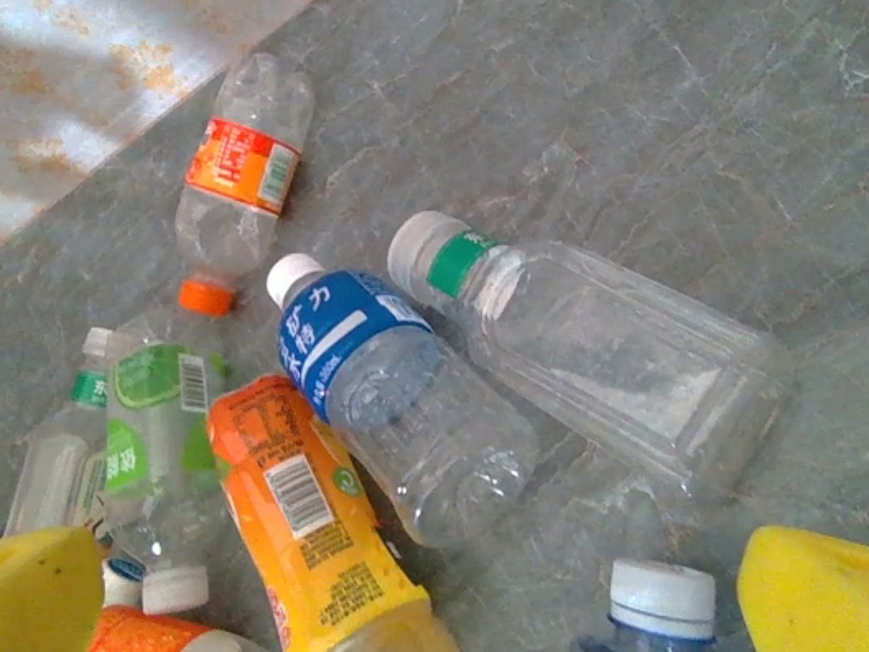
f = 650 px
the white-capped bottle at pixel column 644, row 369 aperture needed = 6 centimetres
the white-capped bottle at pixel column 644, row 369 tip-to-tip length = 16 centimetres
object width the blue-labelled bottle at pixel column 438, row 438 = 6 centimetres
